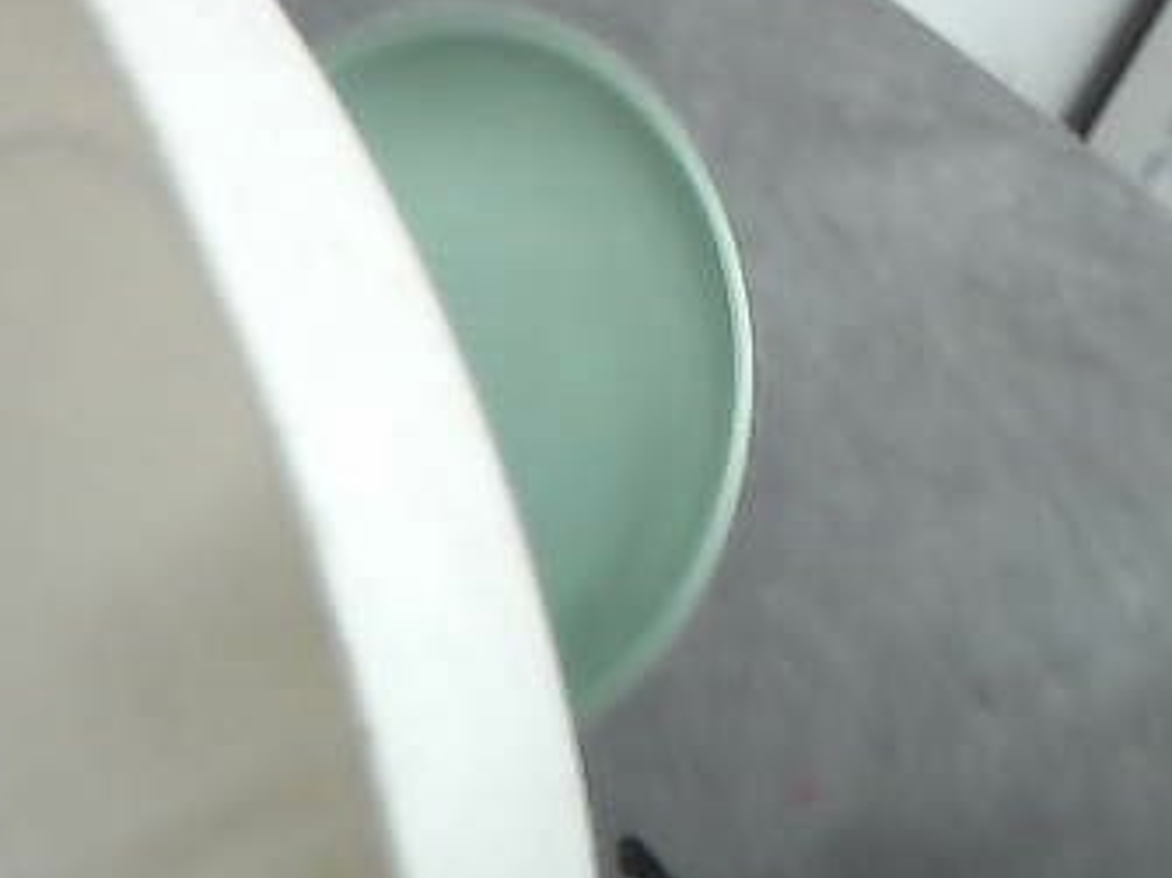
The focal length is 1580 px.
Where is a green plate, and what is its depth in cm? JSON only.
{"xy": [554, 190], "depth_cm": 42.6}
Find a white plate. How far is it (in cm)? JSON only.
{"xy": [103, 582], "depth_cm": 18.9}
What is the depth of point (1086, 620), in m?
0.597
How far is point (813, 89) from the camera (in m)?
0.847
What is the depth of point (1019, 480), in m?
0.648
